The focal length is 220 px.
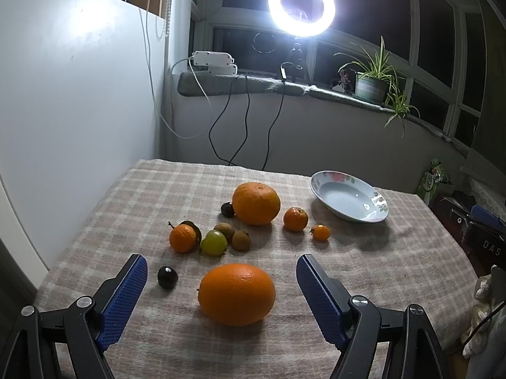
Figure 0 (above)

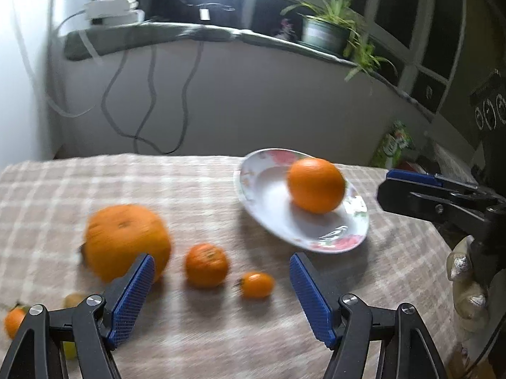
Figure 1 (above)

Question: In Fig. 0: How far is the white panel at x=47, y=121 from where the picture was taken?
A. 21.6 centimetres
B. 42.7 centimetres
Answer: A. 21.6 centimetres

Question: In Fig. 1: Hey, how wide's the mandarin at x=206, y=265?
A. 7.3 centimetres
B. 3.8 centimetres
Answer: B. 3.8 centimetres

